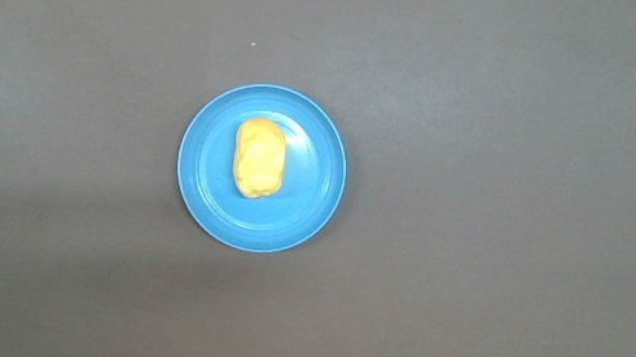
Test: the potato @ 258,159 width greater than 100 millimetres?
Answer:
No
Distance of the plate @ 308,210 from the lens in mm?
Answer:
600 millimetres
Measure the width of the plate @ 308,210 from the image. (in mm)
Answer:
197 millimetres
The potato @ 258,159 — how long is it in mm?
Answer:
90 millimetres
Checking: how far is the potato @ 258,159 from the plate @ 308,210 in mm?
Answer:
95 millimetres
